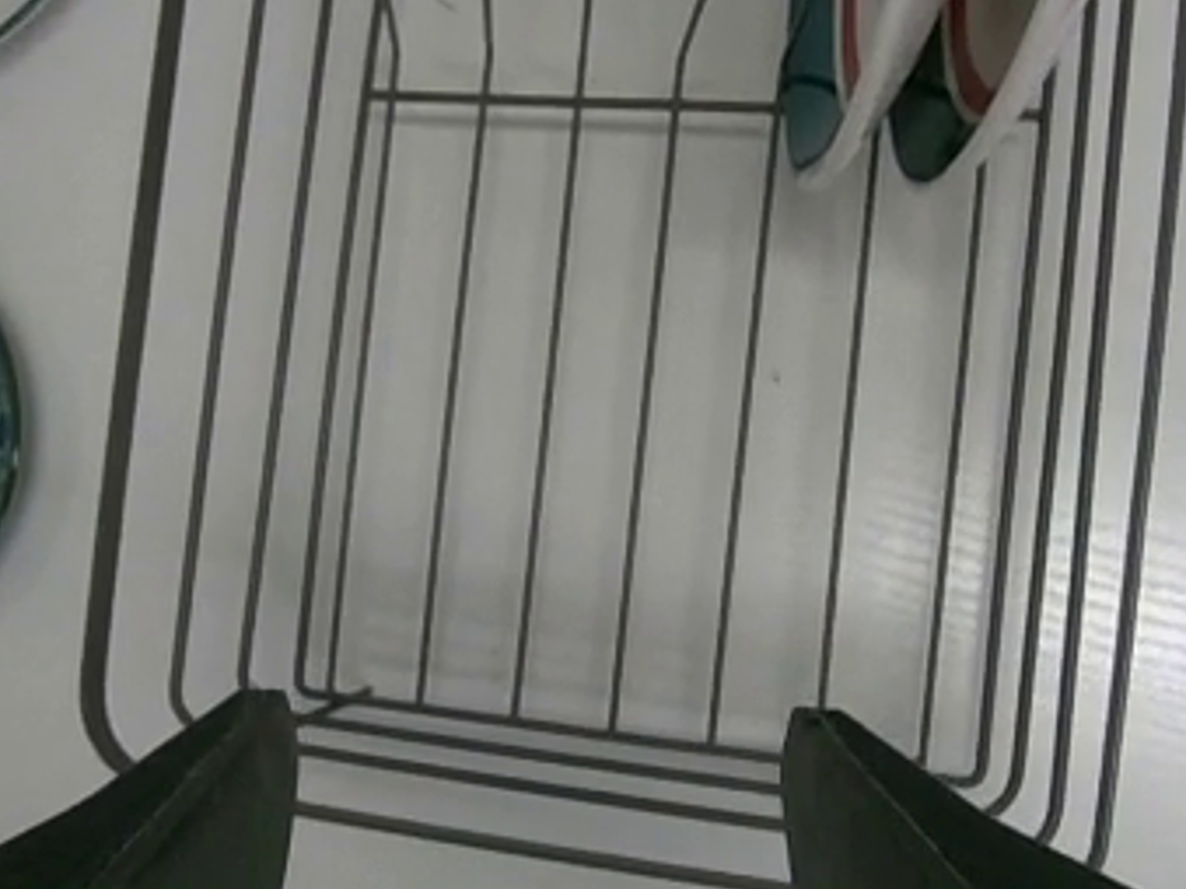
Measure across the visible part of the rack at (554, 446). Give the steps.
Real size ≈ 33.5 cm
Edges: (143, 204), (1166, 305)
Size in pixels = √((1166 − 143)² + (305 − 204)²) = 1028 px
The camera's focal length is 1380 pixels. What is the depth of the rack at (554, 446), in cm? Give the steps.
Distance = focal length × real size / size in pixels = 1380 × 33.5 / 1028 = 45.0 cm
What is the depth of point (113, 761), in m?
0.47
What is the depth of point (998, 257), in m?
0.41
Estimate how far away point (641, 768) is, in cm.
42.6
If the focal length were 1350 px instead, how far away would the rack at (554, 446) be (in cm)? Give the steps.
Distance = focal length × real size / size in pixels = 1350 × 33.5 / 1028 = 44.0 cm
